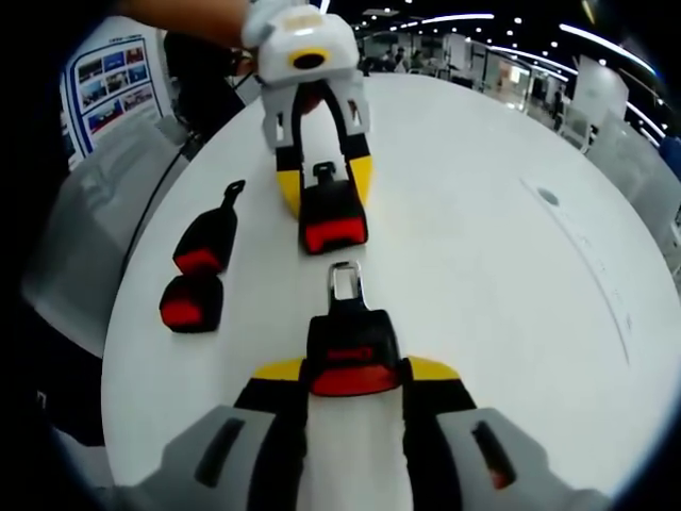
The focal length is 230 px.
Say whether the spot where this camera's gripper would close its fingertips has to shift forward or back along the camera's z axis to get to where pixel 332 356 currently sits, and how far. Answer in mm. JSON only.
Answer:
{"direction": "back", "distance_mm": 23}

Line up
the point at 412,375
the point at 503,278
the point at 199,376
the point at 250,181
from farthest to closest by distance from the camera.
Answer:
the point at 250,181 → the point at 503,278 → the point at 199,376 → the point at 412,375

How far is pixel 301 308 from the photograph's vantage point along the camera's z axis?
0.152 metres

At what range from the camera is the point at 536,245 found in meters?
0.168

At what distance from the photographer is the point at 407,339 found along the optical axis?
133 mm

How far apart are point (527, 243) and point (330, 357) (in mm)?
209

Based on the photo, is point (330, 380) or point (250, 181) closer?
point (330, 380)

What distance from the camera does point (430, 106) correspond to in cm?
45.8

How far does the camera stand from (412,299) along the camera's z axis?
150 mm

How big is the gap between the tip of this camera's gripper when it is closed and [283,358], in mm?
46

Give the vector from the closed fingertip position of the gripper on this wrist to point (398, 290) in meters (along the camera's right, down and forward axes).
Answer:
(0.031, -0.041, 0.030)

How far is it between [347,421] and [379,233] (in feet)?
0.474

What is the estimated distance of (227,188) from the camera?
0.254 meters

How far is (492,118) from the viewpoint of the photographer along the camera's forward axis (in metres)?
0.437

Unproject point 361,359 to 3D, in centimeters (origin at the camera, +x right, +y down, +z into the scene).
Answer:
(0.6, 4.7, 10.1)

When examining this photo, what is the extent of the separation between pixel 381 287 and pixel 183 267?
0.165 metres

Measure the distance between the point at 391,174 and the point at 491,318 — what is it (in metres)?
0.190

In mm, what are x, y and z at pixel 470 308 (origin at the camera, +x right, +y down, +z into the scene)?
(87, 34, 141)

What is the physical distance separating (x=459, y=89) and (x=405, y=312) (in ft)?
3.711

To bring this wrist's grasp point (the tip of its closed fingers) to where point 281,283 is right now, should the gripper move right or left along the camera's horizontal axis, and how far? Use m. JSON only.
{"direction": "left", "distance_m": 0.055}

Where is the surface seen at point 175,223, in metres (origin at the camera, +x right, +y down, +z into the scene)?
(-0.234, -0.051, 0.235)

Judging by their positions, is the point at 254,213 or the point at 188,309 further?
the point at 254,213

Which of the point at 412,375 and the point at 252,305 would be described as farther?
the point at 252,305

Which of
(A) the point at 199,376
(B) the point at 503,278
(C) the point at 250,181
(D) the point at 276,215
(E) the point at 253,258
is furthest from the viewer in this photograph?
(C) the point at 250,181

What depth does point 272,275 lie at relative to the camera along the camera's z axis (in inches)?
6.72

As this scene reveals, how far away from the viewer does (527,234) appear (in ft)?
0.583

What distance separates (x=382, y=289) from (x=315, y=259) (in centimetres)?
5.8
